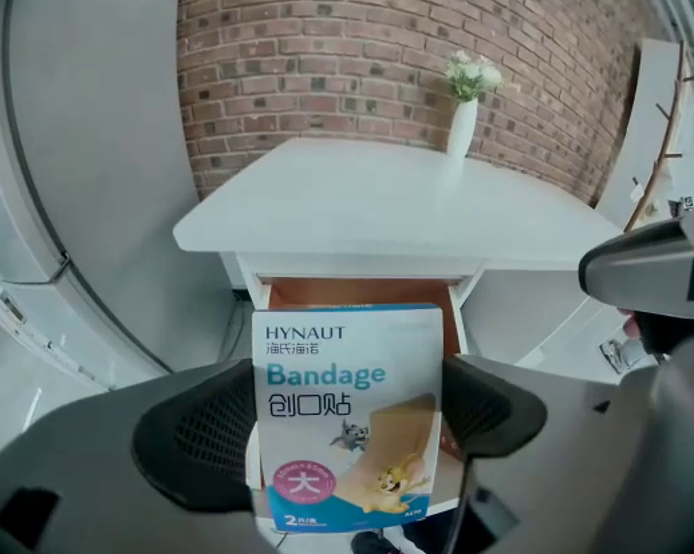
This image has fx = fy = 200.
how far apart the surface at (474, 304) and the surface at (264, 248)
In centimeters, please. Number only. 107.8
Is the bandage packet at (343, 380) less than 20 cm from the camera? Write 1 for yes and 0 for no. 1
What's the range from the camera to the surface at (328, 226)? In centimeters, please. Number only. 16.6
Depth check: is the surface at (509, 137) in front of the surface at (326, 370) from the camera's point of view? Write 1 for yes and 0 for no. 0
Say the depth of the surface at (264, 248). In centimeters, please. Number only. 14.6
